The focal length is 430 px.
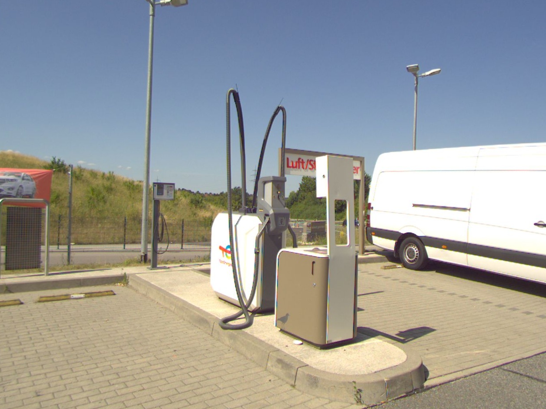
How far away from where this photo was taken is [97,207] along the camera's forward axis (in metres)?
30.7

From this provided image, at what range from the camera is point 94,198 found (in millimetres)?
32750

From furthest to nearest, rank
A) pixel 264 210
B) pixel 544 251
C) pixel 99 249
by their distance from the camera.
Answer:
pixel 99 249 → pixel 544 251 → pixel 264 210

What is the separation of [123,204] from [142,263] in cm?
2707

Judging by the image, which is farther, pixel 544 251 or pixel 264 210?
pixel 544 251

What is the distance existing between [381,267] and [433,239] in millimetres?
1202

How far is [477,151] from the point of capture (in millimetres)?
8345

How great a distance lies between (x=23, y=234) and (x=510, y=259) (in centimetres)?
808

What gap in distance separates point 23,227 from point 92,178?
3592 cm

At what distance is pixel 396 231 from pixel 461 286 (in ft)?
7.59

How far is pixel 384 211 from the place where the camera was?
10274 millimetres

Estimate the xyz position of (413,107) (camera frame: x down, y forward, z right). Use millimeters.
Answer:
(-2780, 12917, 4164)

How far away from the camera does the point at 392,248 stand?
1014 cm

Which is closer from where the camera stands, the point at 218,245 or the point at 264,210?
the point at 264,210

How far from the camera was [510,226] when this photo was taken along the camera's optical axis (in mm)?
7673

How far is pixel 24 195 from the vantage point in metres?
7.77

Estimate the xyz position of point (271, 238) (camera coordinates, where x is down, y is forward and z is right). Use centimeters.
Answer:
(37, 488, -2)

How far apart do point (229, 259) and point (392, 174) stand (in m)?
6.32

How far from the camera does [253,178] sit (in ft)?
17.3

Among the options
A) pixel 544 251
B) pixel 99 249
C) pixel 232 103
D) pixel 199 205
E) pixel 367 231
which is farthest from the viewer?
pixel 199 205

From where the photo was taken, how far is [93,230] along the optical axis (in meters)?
27.6

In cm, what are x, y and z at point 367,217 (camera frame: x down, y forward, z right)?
(31, 1075, 233)
